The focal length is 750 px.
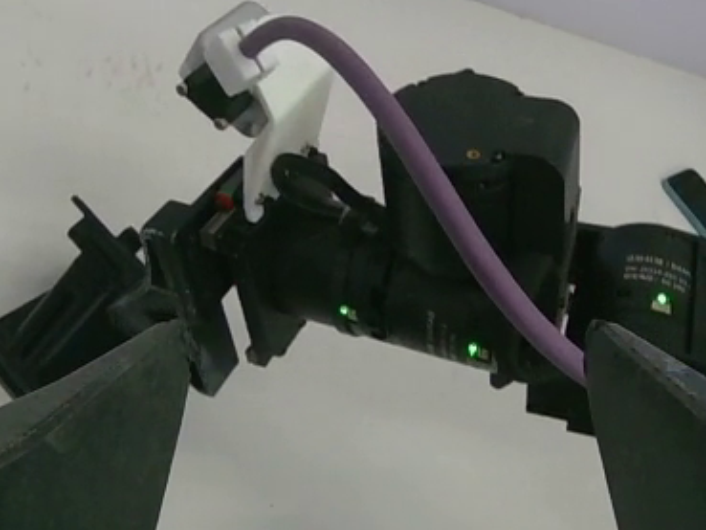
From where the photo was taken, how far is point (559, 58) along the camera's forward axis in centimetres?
86.8

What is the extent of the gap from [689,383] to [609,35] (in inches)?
35.89

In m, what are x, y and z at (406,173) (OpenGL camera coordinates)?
(0.018, 0.030, -0.245)

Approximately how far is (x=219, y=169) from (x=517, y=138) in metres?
0.380

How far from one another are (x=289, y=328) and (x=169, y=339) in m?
0.211

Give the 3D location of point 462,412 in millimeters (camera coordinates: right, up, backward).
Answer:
(82, -110, -560)

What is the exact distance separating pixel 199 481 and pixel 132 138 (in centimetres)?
25.8

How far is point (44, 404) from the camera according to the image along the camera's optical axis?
0.335 ft

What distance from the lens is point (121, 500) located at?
0.115 metres

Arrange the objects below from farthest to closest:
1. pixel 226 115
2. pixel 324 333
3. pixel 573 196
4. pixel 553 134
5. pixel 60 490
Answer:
pixel 324 333
pixel 226 115
pixel 573 196
pixel 553 134
pixel 60 490

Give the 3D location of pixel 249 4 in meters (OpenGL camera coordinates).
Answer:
(-0.039, 0.100, -0.288)

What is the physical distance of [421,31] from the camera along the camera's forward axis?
78.2cm

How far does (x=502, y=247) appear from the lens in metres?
0.257

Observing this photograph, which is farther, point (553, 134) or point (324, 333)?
point (324, 333)

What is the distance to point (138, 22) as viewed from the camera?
627mm

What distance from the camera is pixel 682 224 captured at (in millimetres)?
798

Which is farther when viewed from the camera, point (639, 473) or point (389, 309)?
point (389, 309)

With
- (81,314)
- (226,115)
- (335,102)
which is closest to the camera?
(226,115)

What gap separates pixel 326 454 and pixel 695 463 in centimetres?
42.2

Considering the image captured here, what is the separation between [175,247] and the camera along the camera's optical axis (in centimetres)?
29.2

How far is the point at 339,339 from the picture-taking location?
21.60 inches

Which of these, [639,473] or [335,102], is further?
[335,102]

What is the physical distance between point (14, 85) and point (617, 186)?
1.901 feet
